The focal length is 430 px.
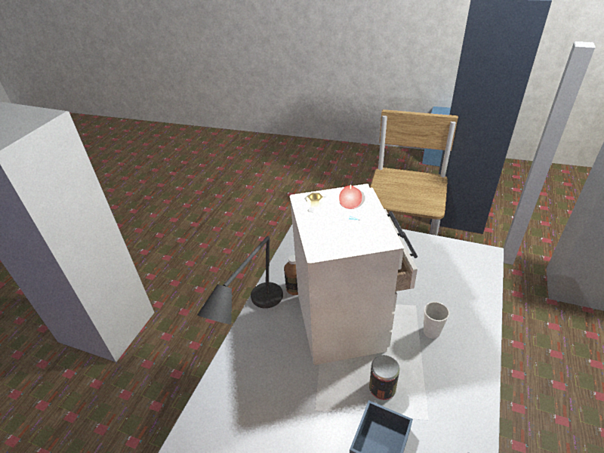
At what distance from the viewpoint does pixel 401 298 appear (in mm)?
1443

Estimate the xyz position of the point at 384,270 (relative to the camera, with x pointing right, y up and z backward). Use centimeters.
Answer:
(20.2, -10.8, -105.7)

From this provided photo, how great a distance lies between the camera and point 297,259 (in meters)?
1.260

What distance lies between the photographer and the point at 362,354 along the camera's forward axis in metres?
1.277

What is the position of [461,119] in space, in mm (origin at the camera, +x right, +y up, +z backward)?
(910, 609, -2461)

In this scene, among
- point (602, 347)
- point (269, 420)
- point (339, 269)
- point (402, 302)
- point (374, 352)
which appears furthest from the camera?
point (602, 347)

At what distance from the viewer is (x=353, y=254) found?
3.306ft

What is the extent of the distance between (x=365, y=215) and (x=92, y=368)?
6.131 ft

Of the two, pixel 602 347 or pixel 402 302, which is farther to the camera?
pixel 602 347

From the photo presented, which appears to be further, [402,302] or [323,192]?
[402,302]

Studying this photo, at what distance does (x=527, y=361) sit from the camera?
85.34 inches

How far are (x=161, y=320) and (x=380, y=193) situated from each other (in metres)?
1.463

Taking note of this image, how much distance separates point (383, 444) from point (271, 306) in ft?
1.774

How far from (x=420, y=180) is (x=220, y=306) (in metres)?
1.830

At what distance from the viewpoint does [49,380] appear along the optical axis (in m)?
2.219

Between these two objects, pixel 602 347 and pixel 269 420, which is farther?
pixel 602 347

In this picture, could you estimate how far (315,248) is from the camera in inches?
40.65

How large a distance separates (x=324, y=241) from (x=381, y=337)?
38.0 cm

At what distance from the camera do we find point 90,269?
197.6 centimetres

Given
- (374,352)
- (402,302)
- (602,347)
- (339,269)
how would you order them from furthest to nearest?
(602,347) → (402,302) → (374,352) → (339,269)

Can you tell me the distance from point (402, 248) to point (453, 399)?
18.44 inches

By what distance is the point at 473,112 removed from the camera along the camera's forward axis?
2.415 m

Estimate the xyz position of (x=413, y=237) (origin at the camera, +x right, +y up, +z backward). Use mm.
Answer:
(430, -42, -1669)
